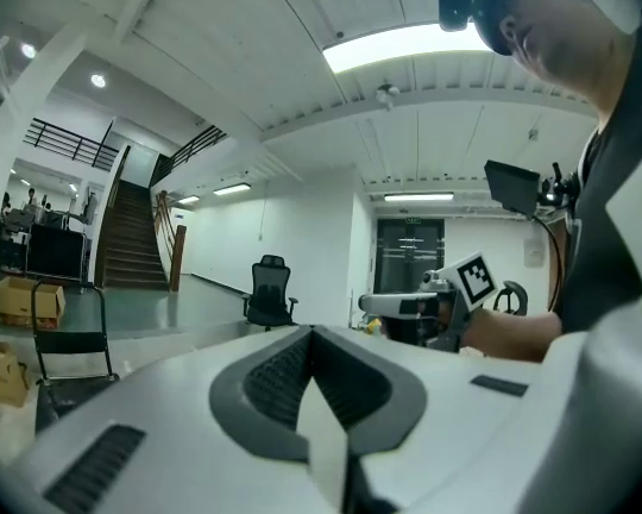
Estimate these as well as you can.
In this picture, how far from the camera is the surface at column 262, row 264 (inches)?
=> 92.7 inches.
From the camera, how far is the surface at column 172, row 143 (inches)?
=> 213.8 inches.
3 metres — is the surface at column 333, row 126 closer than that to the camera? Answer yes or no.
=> Yes.
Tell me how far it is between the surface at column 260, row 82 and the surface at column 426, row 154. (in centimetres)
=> 239.3 centimetres.
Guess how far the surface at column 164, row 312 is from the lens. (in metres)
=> 1.873 metres.
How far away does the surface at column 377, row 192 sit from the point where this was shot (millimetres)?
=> 3396 millimetres.
